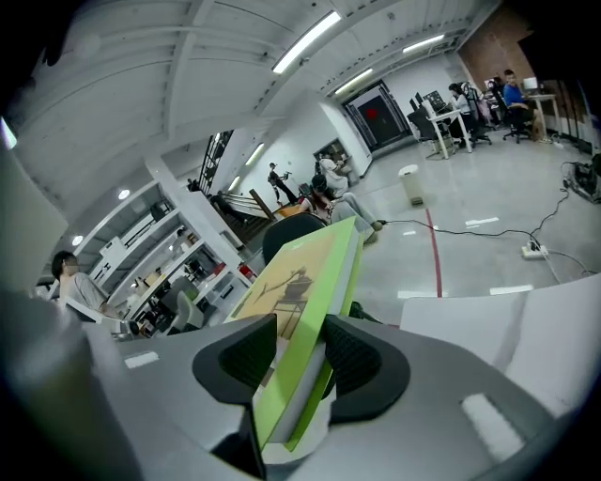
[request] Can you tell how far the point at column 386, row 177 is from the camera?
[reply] 2.53 metres
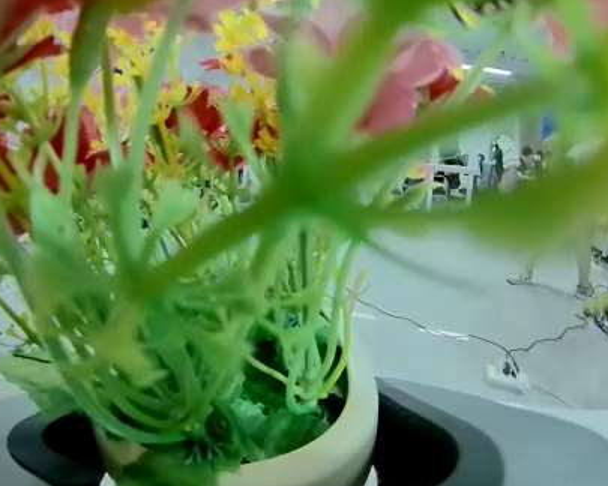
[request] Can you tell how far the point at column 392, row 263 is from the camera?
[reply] 1.64 metres
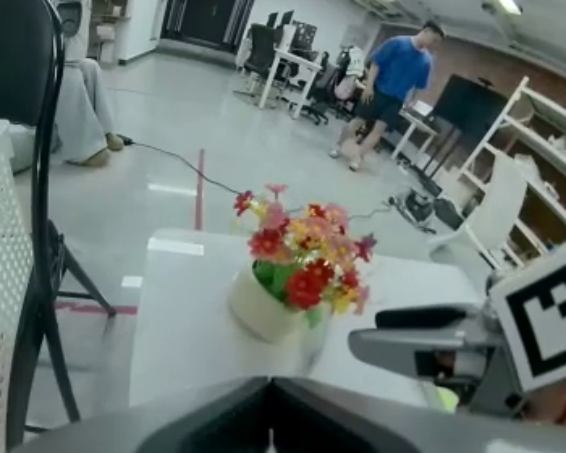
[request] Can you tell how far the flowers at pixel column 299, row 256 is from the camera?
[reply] 0.23 metres
